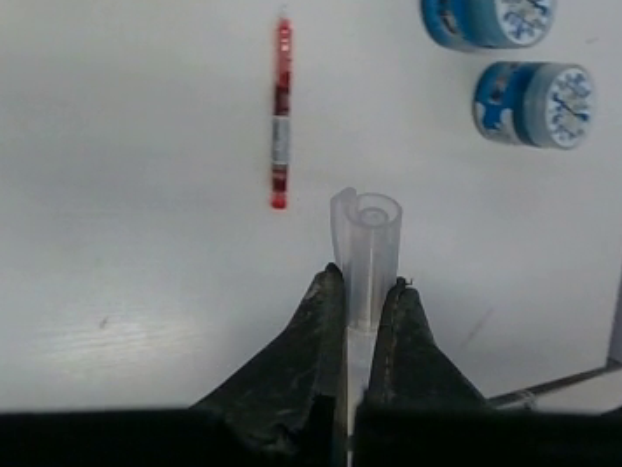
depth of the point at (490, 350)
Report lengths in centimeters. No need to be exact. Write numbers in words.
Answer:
Sixty centimetres.
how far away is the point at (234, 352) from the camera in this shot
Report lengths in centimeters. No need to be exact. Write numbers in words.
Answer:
Forty-five centimetres.
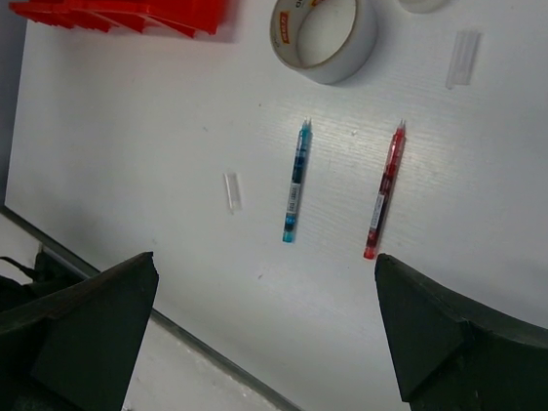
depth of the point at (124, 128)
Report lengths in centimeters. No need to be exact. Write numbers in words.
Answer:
Fifty-two centimetres.
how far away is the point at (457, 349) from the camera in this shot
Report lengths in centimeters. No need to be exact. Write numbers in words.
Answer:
Eight centimetres.
